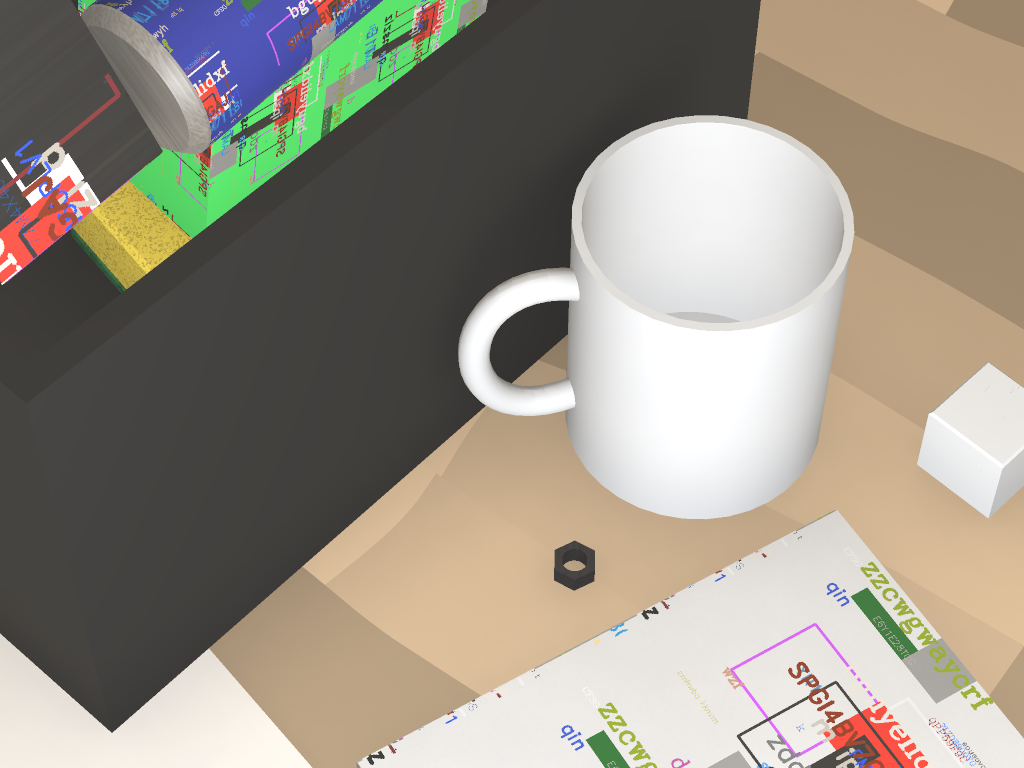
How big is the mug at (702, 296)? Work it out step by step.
Actual size: about 12.9 cm
Opposite edges: (585, 466), (806, 147)
Size in pixels = sqrt((806 - 585)^2 + (466 - 147)^2) = 388 px
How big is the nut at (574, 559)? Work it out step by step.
Actual size: about 1.6 cm
Opposite edges: (574, 541), (574, 590)
Size in pixels = 590 - 541 = 49 px
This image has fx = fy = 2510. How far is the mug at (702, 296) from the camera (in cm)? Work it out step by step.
Distance = focal length * actual size / size in pixels = 2510 * 12.9 / 388 = 83.5 cm
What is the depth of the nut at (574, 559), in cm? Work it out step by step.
Distance = focal length * actual size / size in pixels = 2510 * 1.6 / 49 = 82.0 cm
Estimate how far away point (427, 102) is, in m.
0.695
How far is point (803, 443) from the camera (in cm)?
80.7
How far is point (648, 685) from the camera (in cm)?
76.2
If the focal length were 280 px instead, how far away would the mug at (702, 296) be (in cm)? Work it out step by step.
Distance = focal length * actual size / size in pixels = 280 * 12.9 / 388 = 9.3 cm
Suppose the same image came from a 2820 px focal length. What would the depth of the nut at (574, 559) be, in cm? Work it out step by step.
Distance = focal length * actual size / size in pixels = 2820 * 1.6 / 49 = 92.1 cm
